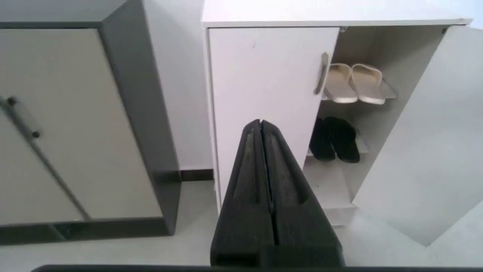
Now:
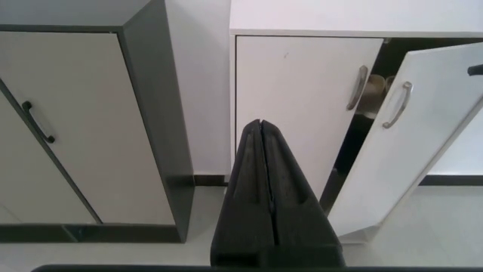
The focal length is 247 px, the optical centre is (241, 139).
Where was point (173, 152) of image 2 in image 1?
[158, 145]
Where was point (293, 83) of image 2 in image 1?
[263, 71]
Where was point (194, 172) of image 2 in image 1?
[180, 167]
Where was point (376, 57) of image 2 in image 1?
[335, 44]
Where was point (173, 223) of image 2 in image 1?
[161, 215]
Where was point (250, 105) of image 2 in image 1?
[226, 96]
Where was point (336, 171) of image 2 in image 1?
[313, 156]
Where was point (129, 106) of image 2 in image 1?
[111, 98]
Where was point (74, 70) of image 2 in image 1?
[57, 65]
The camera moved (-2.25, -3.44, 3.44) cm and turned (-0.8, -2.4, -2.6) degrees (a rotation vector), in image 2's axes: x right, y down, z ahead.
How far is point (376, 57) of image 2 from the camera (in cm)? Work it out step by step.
Match in image 1: (335, 44)
Lens distortion: small
With the camera's turn undone = (335, 44) rotated by (0.8, 2.4, 2.6) degrees = (352, 43)
Shift in x = 352 − 376 = -24 px
Pixels from centre = 352 − 241 = 111 px
Depth = (focal length × move right − pixels from centre × move ahead) / shift = (247 × (-2.25) − 111 × 3.44) / (-24) = (-555.75 − 381.84) / (-24) = -937.59 / (-24) = 39.1 cm
